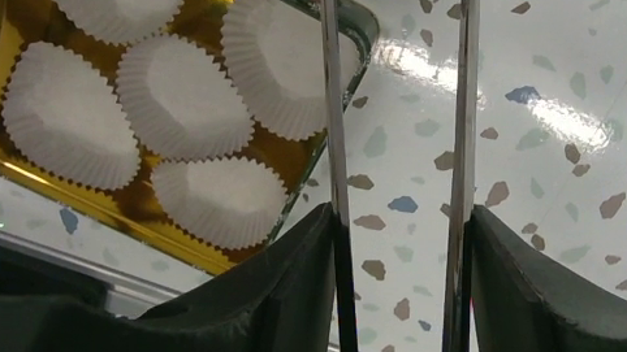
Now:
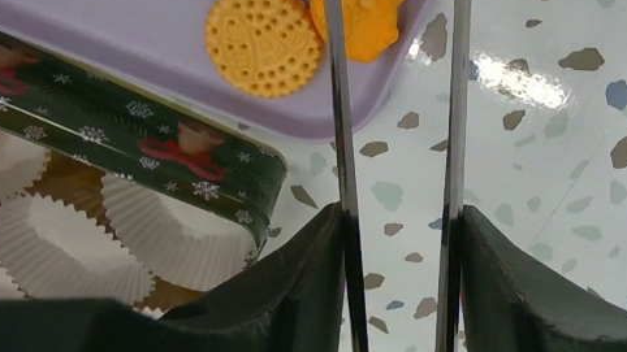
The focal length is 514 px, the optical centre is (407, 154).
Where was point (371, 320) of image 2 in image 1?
[443, 207]
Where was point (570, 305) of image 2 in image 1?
on the gripper
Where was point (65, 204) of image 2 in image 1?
[188, 41]
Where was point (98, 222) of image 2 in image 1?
[214, 60]
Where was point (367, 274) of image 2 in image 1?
[444, 152]
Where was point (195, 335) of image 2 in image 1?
on the gripper
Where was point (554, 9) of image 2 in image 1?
out of view
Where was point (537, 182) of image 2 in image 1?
[611, 49]
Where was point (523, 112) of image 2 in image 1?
out of view
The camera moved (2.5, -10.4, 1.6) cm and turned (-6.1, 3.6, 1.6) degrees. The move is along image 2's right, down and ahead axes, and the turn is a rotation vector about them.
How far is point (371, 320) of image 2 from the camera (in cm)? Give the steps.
Same point in image 1: (443, 207)
Lens distortion: small
Corrected for the turn = (443, 207) rotated by (6.1, -3.6, -1.6) degrees = (411, 151)
Disparity in y = 151 − 320 = -169 px
Pixels from centre = 151 − 154 = -3 px
Depth = (focal length × move down − pixels from centre × move ahead) / disparity = (514 × (-10.4) − (-3) × 1.6) / (-169) = (-5345.6 − (-4.8)) / (-169) = -5340.8 / (-169) = 31.6 cm
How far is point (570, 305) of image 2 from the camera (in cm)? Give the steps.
Same point in image 1: it moves with the camera, so can't triangulate
Estimated depth ≈ 7.6 cm
